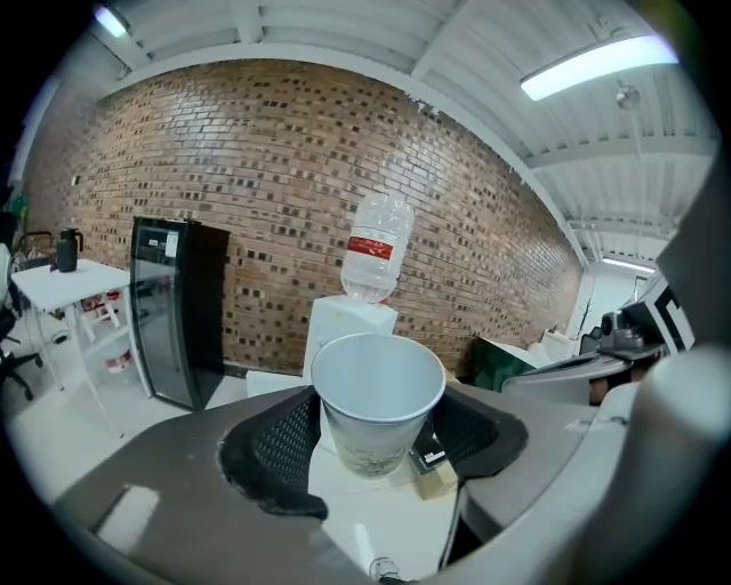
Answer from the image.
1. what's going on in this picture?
a gripper with black textured fingers is holding a paper cup in a room with a brick wall, a water dispenser, a black glass-door fridge and a white table.
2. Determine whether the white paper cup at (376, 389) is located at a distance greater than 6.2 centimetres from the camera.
Yep
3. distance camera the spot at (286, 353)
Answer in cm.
About 110.2 centimetres
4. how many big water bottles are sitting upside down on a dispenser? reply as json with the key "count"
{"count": 1}
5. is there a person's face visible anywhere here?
no, there isn't one
